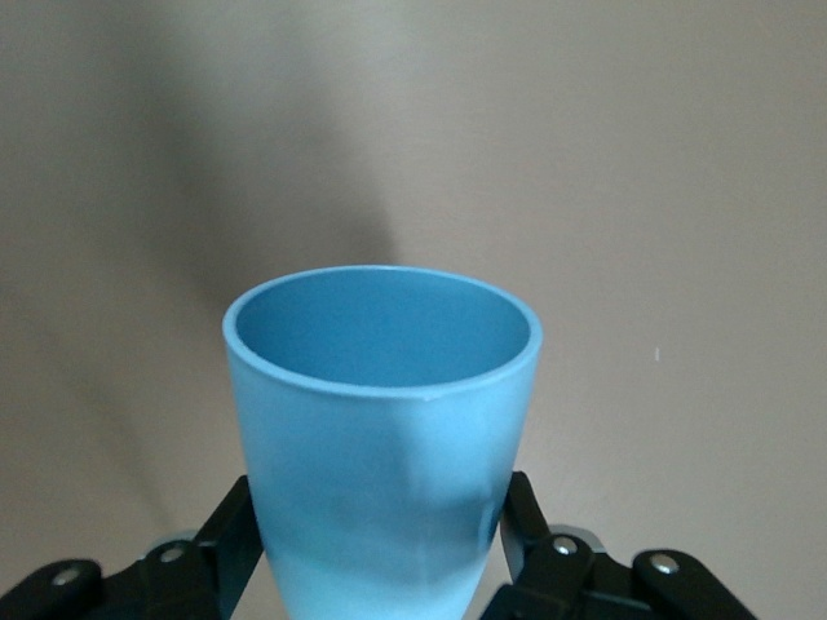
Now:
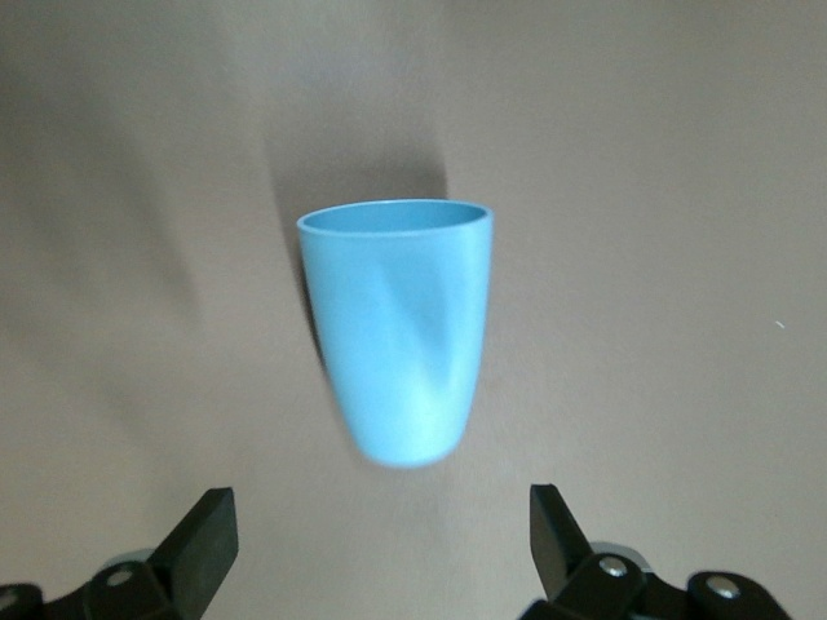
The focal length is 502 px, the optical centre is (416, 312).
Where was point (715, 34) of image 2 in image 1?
[492, 86]
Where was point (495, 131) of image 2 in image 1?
[291, 196]
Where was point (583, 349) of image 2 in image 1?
hidden
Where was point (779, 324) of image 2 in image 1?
[654, 358]
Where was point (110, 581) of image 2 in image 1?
on the gripper
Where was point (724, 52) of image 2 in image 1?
[506, 100]
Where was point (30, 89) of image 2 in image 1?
out of view
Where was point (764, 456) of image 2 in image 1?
[686, 517]
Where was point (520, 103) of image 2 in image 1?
[311, 170]
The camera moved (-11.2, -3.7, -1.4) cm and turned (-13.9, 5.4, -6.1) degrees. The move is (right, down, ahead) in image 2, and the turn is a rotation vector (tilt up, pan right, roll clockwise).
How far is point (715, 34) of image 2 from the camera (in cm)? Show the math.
Match in image 1: (492, 86)
Lens distortion: small
Corrected for the turn = (492, 86) rotated by (13.9, -5.4, 6.1) degrees = (486, -69)
Disparity in x = 486 − 715 = -229 px
Pixels from centre = 486 − 416 = 70 px
Depth = (focal length × move right − pixels from centre × move ahead) / disparity = (502 × (-11.2) − 70 × (-1.4)) / (-229) = (-5622.4 − (-98)) / (-229) = -5524.4 / (-229) = 24.1 cm
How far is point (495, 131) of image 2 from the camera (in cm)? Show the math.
Match in image 1: (291, 196)
Lens distortion: small
Corrected for the turn = (291, 196) rotated by (13.9, -5.4, 6.1) degrees = (246, 34)
Disparity in x = 246 − 495 = -249 px
Pixels from centre = 246 − 416 = -170 px
Depth = (focal length × move right − pixels from centre × move ahead) / disparity = (502 × (-11.2) − (-170) × (-1.4)) / (-249) = (-5622.4 − 238) / (-249) = -5860.4 / (-249) = 23.5 cm
